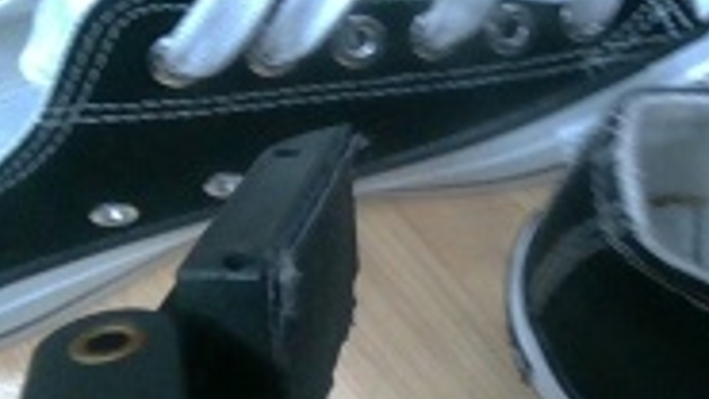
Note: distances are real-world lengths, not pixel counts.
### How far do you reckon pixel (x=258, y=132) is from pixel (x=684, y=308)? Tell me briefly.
That's roughly 0.086 metres.

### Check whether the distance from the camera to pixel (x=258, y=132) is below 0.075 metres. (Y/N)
N

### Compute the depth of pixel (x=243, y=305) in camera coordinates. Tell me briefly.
Looks like 0.074 metres.

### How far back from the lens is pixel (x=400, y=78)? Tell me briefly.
Its depth is about 0.161 metres.

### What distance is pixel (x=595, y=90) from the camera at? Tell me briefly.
Around 0.166 metres.

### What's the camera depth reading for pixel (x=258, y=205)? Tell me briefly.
Around 0.087 metres.

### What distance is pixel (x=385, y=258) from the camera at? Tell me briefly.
About 0.198 metres.

